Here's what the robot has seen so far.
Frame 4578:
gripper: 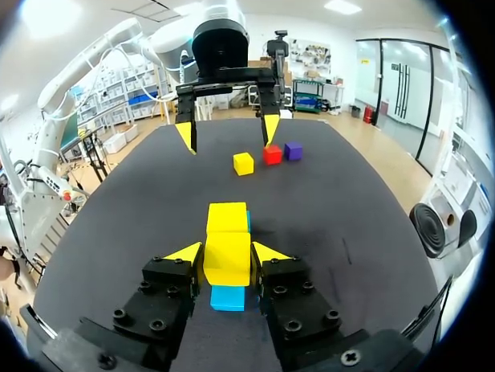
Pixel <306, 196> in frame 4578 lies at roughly 272 mm from the camera.
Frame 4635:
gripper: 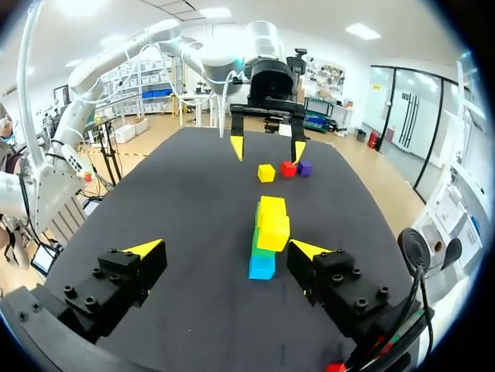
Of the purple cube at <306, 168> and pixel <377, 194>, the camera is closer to the purple cube at <306, 168>.
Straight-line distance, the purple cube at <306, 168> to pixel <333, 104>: 4279 mm.
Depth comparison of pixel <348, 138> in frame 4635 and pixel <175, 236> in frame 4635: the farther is pixel <348, 138> in frame 4635.
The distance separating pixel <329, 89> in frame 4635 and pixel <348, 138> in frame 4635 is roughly 1409 mm.
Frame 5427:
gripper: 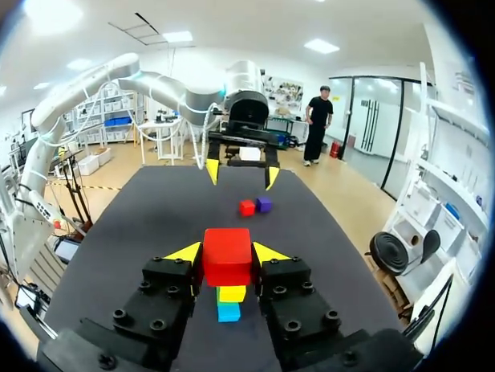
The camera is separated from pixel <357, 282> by 263 mm.
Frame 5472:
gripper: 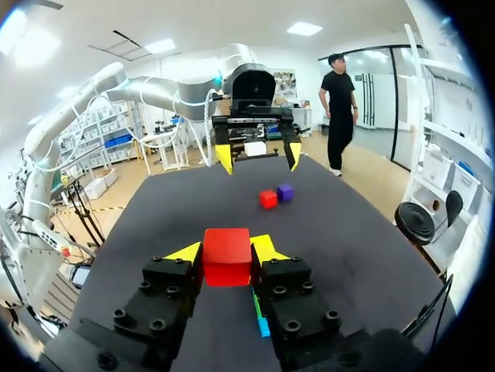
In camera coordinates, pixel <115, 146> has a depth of 3428 mm.
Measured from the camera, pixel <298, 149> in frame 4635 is 268 mm away.
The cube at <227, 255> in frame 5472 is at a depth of 85 mm.
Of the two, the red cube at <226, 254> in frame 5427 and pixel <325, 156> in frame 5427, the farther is pixel <325, 156> in frame 5427.
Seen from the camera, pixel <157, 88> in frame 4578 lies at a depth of 3298 mm.
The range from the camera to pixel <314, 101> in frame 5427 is 2439 mm.
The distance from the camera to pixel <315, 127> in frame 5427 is 2664 mm.
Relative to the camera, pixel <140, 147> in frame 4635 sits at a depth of 2211 mm.
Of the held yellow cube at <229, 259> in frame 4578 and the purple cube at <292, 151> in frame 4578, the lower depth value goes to the held yellow cube.
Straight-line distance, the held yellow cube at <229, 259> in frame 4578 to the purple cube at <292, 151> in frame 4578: 301 mm.
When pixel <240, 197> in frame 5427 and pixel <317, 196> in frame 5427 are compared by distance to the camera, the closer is pixel <240, 197> in frame 5427.
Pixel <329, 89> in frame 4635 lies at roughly 3646 mm from the camera.
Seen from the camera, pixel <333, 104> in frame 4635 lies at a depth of 3579 mm.
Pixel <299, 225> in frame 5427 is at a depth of 430 mm.
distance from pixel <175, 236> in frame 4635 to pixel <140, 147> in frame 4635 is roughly 2592 mm
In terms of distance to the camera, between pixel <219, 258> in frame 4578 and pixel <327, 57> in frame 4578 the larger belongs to pixel <327, 57> in frame 4578.
